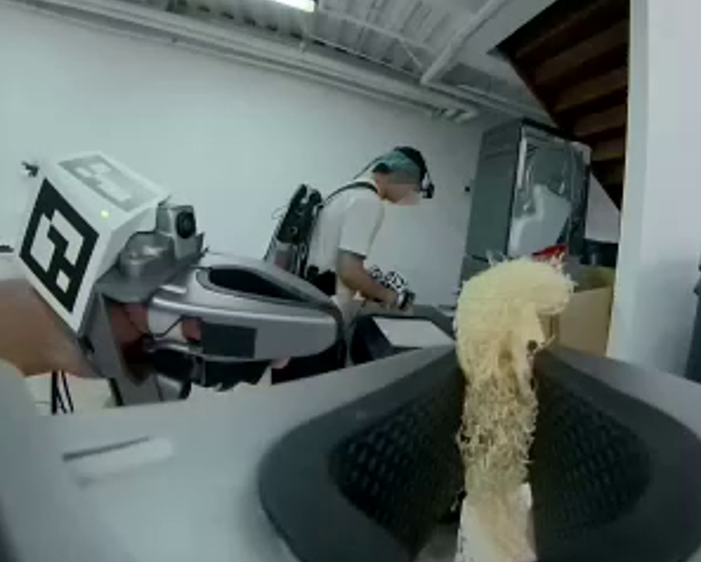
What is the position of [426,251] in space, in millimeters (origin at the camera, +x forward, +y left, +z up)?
(3505, -717, 274)

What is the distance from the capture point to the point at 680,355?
3.206 feet

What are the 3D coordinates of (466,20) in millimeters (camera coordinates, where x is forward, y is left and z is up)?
(1884, -646, 1721)

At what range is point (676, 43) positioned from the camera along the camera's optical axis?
76.6cm

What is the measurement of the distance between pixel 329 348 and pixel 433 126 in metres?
3.586

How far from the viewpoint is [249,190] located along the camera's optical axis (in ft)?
10.741

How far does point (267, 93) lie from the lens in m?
3.149

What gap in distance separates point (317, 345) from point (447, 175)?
3517 millimetres

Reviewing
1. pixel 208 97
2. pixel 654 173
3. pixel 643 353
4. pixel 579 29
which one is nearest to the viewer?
pixel 654 173

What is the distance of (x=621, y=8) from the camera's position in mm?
1130

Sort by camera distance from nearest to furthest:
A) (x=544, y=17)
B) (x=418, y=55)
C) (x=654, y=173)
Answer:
(x=654, y=173), (x=544, y=17), (x=418, y=55)

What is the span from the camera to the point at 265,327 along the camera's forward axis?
0.721 ft

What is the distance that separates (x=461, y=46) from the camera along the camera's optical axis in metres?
2.112

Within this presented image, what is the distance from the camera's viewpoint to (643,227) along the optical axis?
2.819 ft

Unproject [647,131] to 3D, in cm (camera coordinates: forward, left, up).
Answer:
(80.8, -94.3, 45.7)

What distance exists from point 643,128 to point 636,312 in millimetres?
641

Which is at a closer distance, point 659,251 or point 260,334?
point 260,334

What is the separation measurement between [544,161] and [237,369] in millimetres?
1960

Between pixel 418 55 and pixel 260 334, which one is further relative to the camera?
pixel 418 55

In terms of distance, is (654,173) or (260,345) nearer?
(260,345)

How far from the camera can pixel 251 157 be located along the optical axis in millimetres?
3231

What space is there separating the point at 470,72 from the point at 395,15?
2.635ft

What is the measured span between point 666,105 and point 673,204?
382 millimetres
